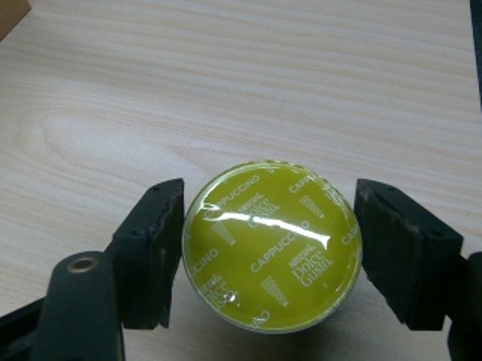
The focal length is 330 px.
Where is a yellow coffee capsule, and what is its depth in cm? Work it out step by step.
Position in the image: (273, 233)
Edges: (208, 183), (334, 309)
Size in the image = sqrt((334 - 208)**2 + (309 - 183)**2) = 178 px
True size ~ 4.5 cm
Distance from the camera = focal length * true size / size in the image = 330 * 4.5 / 178 = 8.3 cm
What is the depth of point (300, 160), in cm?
15.3
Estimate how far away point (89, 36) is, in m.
0.198
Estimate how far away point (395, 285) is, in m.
0.077
